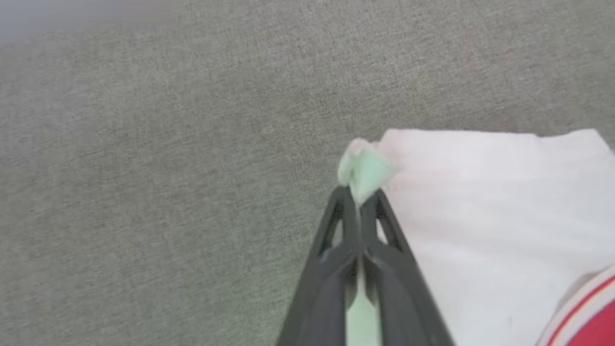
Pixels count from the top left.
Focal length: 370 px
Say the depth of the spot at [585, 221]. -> About 162 mm
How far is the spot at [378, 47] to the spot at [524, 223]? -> About 120 mm
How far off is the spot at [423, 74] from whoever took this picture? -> About 194 mm
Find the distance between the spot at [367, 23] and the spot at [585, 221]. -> About 154 mm
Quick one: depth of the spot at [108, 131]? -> About 218 mm
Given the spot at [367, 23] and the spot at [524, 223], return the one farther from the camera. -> The spot at [367, 23]
